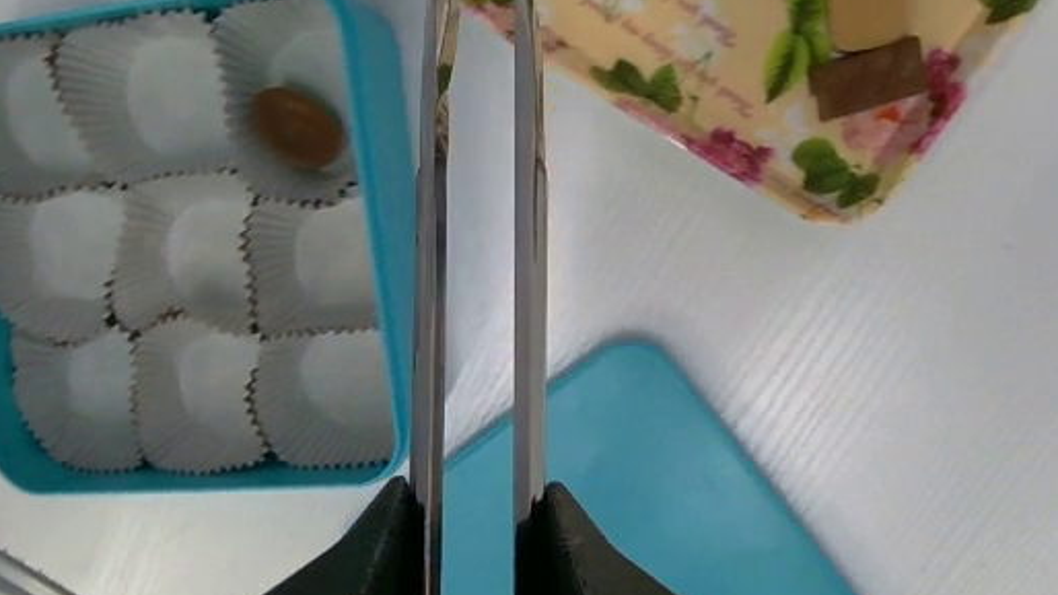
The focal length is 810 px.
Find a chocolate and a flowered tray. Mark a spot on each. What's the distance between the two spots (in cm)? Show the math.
Chocolate: pixel (863, 81), depth: about 27.7 cm
Flowered tray: pixel (684, 9), depth: about 29.2 cm
Offset in the image plane: about 6.7 cm
Depth offset = 29.2 - 27.7 = 1.5 cm
Total distance = sqrt(offset in the image plane^2 + depth offset^2) = sqrt(6.7^2 + 1.5^2) = 6.9 cm
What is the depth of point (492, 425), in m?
0.35
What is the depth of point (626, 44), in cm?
29.9
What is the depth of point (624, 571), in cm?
9.8
